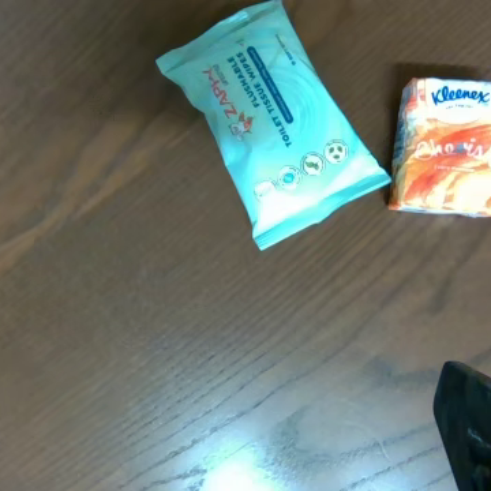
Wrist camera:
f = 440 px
Closer to the TCP: the packet at <456, 111> or the teal wipes pack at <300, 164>? Answer in a sentence. Closer one's the teal wipes pack.
